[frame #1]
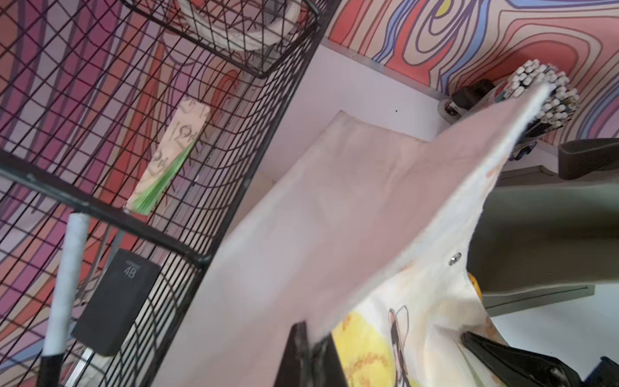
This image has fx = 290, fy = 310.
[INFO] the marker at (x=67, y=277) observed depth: 149 mm
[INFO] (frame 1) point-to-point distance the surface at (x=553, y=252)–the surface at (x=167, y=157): 390 mm
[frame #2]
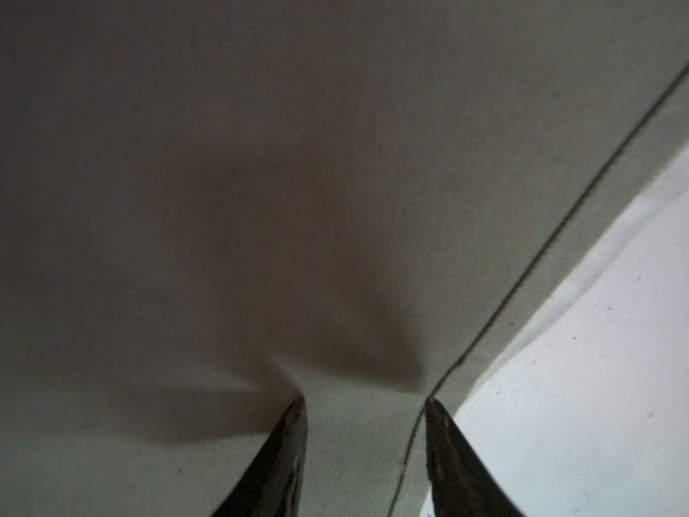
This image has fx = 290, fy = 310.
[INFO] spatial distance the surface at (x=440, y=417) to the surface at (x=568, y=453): 190 mm
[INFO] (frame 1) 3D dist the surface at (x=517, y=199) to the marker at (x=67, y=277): 402 mm
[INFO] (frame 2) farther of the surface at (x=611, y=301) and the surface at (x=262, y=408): the surface at (x=611, y=301)
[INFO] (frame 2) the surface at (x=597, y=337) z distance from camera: 152 mm
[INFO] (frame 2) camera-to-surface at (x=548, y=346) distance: 147 mm
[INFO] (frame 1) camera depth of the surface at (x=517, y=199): 329 mm
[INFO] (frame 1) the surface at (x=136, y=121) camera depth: 325 mm
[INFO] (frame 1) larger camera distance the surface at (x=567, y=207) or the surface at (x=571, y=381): the surface at (x=567, y=207)
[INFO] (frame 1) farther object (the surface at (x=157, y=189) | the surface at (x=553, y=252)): the surface at (x=553, y=252)
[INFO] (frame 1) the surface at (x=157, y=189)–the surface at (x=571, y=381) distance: 333 mm
